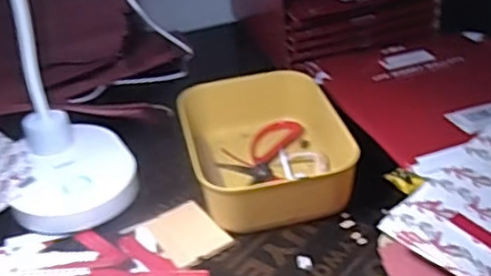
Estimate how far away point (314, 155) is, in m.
0.589
